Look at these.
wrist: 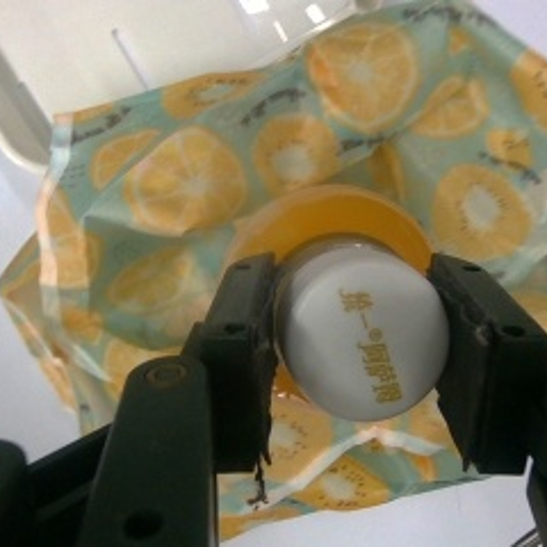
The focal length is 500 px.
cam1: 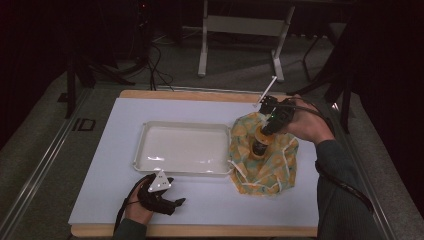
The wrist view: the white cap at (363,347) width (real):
3.0 cm
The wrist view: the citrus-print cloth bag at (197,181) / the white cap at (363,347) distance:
12.1 cm
